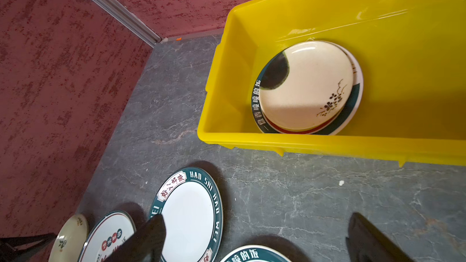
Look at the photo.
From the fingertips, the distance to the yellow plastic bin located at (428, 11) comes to 37 centimeters.
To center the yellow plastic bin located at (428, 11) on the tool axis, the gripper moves 25 centimeters to the right and 9 centimeters up.
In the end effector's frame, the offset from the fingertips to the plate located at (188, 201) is 13 centimeters to the left, 21 centimeters down and 20 centimeters forward.
